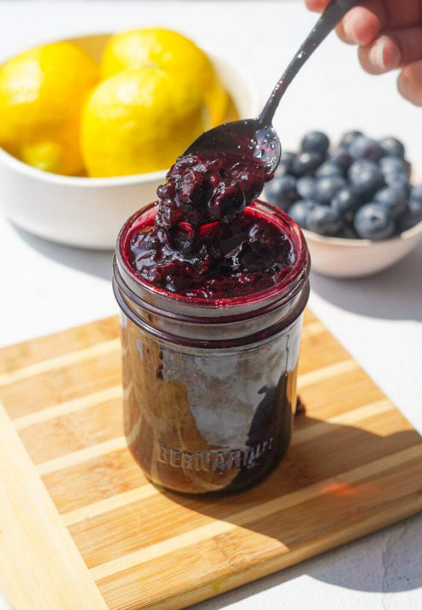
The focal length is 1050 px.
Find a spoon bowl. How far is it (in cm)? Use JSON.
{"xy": [241, 141], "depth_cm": 44.3}
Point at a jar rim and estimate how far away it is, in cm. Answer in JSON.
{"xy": [231, 302], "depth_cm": 37.2}
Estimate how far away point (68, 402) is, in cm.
47.7
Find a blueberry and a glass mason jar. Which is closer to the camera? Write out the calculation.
Blueberry: pixel (366, 179), depth: about 54.4 cm
Glass mason jar: pixel (210, 372), depth: about 39.2 cm
Depths: 39.2 < 54.4
Answer: glass mason jar
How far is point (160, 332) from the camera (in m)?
0.386
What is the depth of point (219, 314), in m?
0.374
